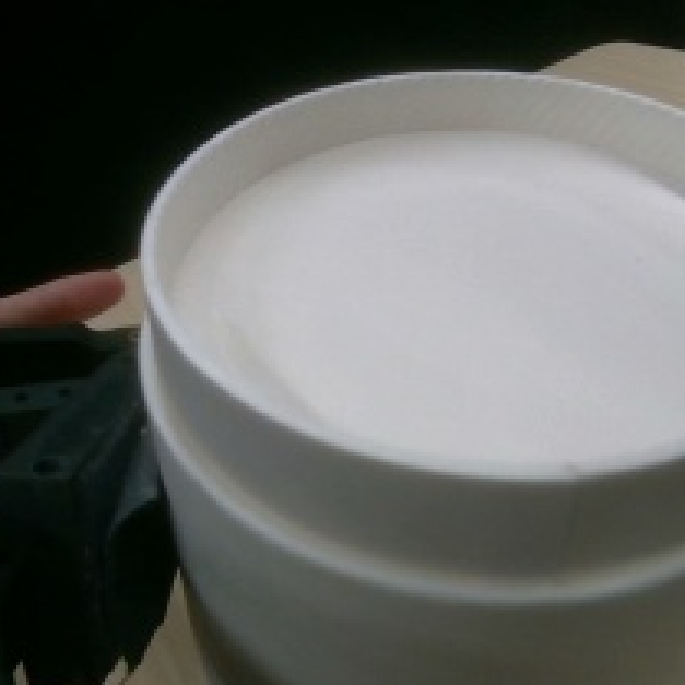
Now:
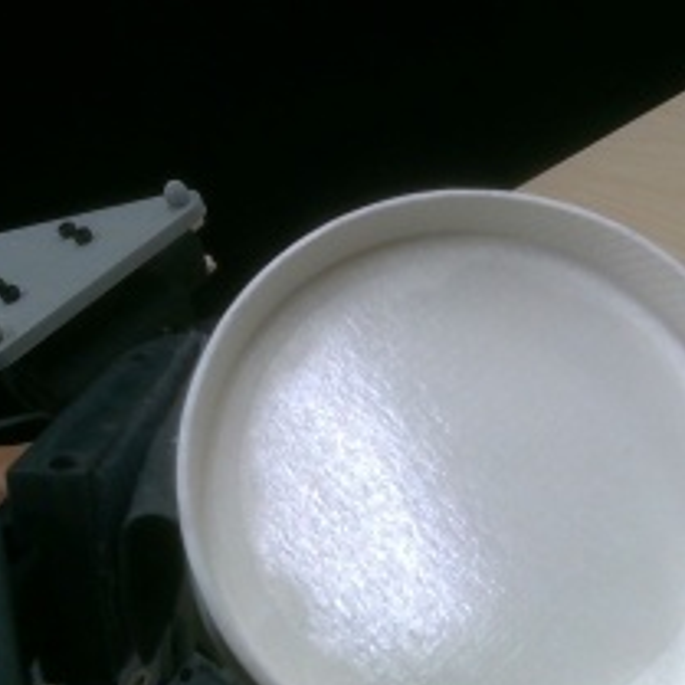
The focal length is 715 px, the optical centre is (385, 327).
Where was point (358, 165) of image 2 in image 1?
[130, 142]
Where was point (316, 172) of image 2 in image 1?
[80, 144]
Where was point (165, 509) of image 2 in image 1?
on the gripper
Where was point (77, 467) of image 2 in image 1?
on the gripper
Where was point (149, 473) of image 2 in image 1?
on the gripper
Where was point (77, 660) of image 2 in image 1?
on the gripper
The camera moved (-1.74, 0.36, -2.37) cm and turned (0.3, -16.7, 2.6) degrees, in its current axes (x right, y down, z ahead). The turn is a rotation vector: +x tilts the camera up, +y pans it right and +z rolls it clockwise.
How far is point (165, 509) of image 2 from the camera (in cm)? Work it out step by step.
Match in image 1: it moves with the camera, so can't triangulate
Estimated depth ≈ 6.9 cm
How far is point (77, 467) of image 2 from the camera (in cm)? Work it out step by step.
Match in image 1: it moves with the camera, so can't triangulate
Estimated depth ≈ 6.5 cm
